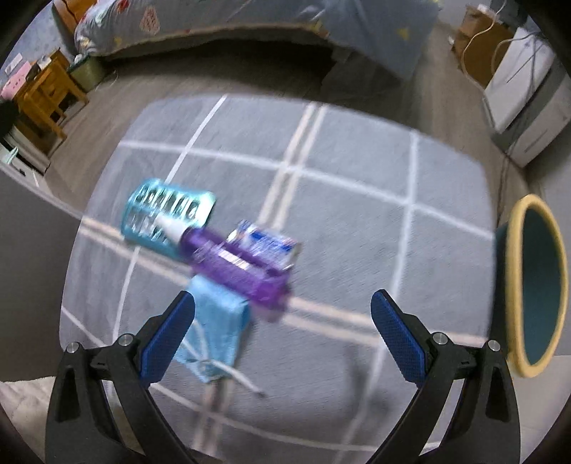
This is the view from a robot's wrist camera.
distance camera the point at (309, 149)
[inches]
Roughly 8.4 in from the viewpoint.
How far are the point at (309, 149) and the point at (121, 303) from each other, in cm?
About 25.3 cm apart.
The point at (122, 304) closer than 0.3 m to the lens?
Yes
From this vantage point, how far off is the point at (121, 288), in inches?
About 6.9 in from the camera.
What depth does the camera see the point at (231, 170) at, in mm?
I'd estimate 211 mm.
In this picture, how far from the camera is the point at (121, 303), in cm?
Approximately 17.2 cm.
